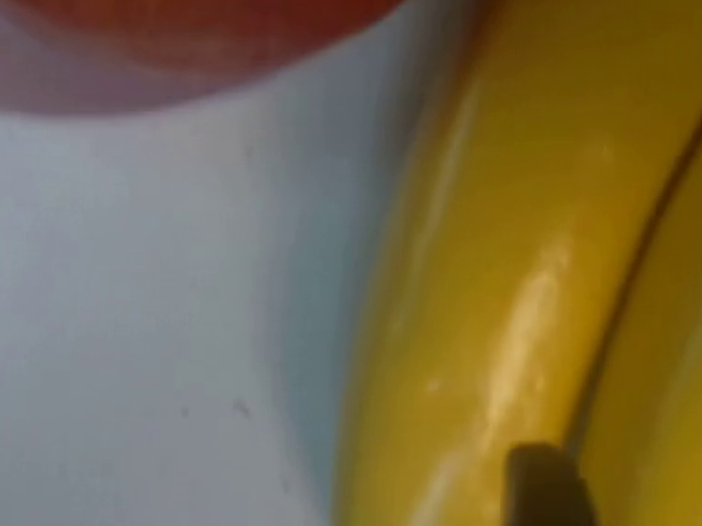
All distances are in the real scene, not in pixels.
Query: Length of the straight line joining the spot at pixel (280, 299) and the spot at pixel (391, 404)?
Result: 4.4 cm
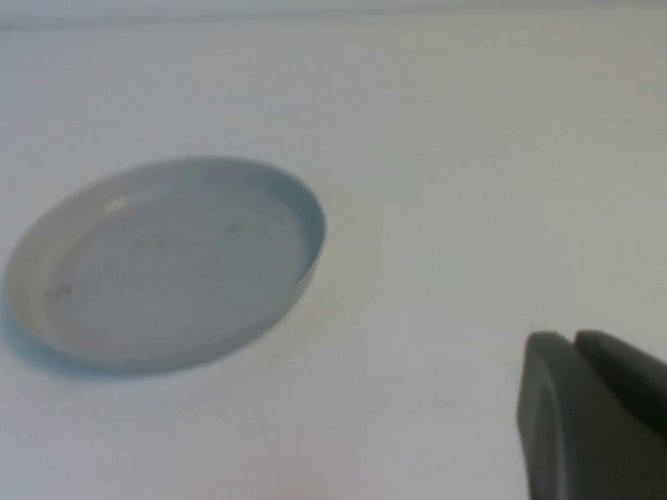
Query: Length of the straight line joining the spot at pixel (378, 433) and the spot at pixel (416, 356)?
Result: 4.7 cm
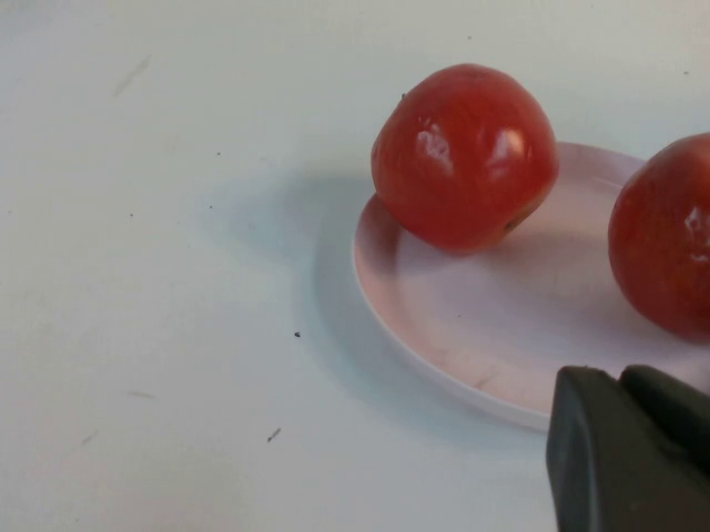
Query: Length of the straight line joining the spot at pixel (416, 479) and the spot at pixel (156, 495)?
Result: 9.1 cm
